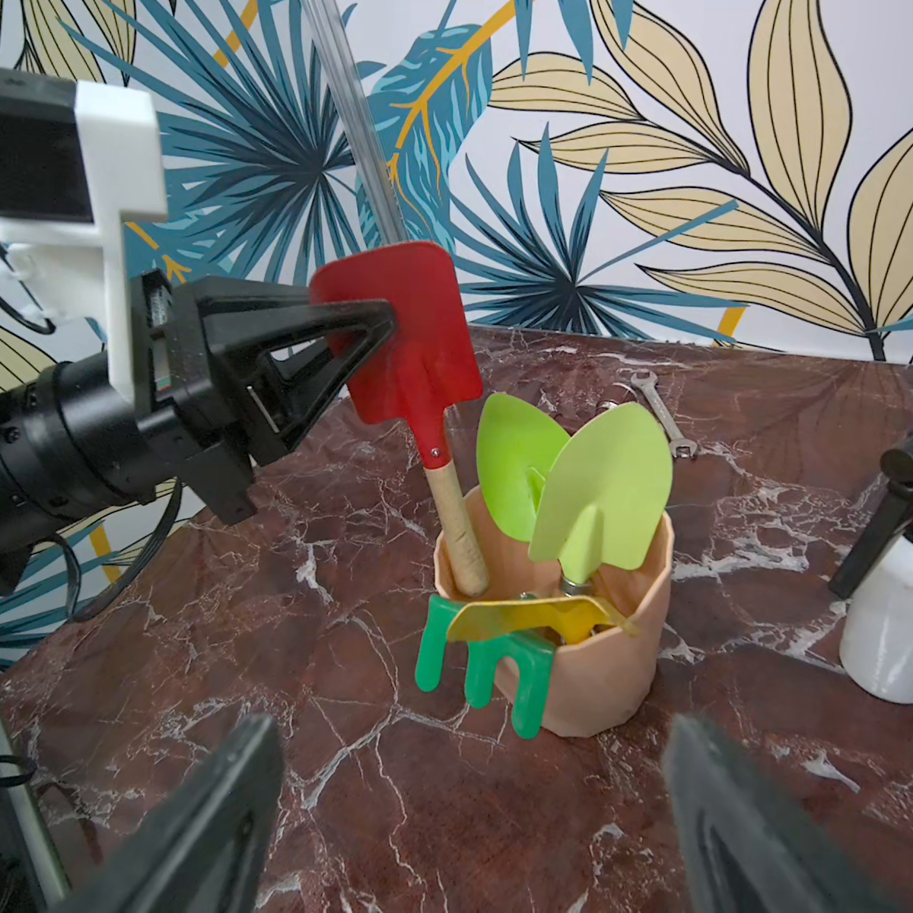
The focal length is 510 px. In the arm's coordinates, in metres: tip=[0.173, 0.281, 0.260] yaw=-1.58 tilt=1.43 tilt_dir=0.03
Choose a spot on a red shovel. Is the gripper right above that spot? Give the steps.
Red shovel: pixel (420, 375)
Going straight down, the gripper lands: below the picture
Error right in the picture ≈ -0.034 m
Error up in the picture ≈ 0.187 m
Picture right, in the arm's axes = (cos(yaw), sin(yaw)) = (cos(-1.58), sin(-1.58)) = (-0.009, -1.000)
Picture up, in the arm's axes = (-sin(yaw), cos(yaw)) = (1.000, -0.009)
Move = error right × picture right + error up × picture up = -0.034 × (-0.009, -1.000) + 0.187 × (1.000, -0.009) = (0.187, 0.032) m
Goal = tip + move = (0.173, 0.281) + (0.187, 0.032) = (0.360, 0.313) m
Distance to move = √(0.187² + 0.032²) = 0.190 m
Lined up (within 0.02 m)? 0.190 ≥ 0.02, so no
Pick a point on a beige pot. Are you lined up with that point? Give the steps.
Beige pot: pixel (602, 673)
Going straight down, the gripper lands: below the picture
Error right in the picture ≈ 0.026 m
Error up in the picture ≈ 0.107 m
Picture right, in the arm's axes = (cos(yaw), sin(yaw)) = (cos(-1.58), sin(-1.58)) = (-0.009, -1.000)
Picture up, in the arm's axes = (-sin(yaw), cos(yaw)) = (1.000, -0.009)
Move = error right × picture right + error up × picture up = 0.026 × (-0.009, -1.000) + 0.107 × (1.000, -0.009) = (0.107, -0.027) m
Goal = tip + move = (0.173, 0.281) + (0.107, -0.027) = (0.280, 0.254) m
Distance to move = √(0.107² + (-0.027)²) = 0.110 m
Lined up (within 0.02 m)? 0.110 ≥ 0.02, so no
